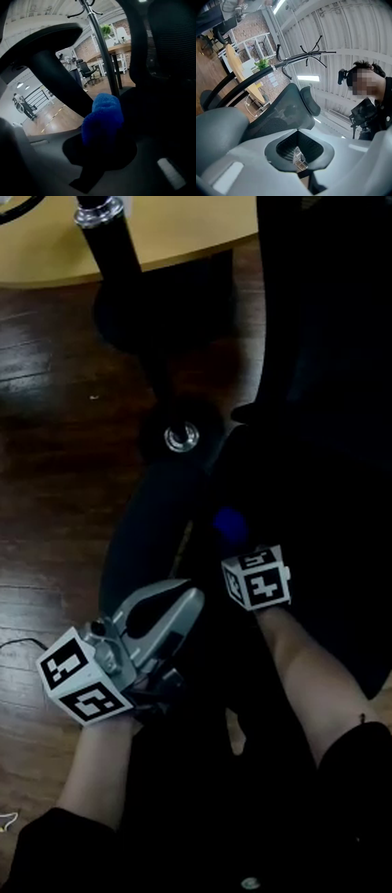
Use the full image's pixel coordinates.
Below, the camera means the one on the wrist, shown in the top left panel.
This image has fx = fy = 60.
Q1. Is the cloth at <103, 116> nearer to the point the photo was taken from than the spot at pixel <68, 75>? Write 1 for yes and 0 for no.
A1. 1

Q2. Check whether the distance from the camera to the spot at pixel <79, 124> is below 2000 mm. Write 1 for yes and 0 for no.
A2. 1

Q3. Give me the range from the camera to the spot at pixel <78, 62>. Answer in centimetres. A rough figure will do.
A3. It's about 227 cm away.

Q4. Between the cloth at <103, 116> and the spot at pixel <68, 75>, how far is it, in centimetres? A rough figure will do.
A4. Close to 10 cm.

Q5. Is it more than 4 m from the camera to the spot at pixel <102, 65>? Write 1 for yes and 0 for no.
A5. 0

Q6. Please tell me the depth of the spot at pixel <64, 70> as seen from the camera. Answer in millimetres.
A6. About 102 mm.

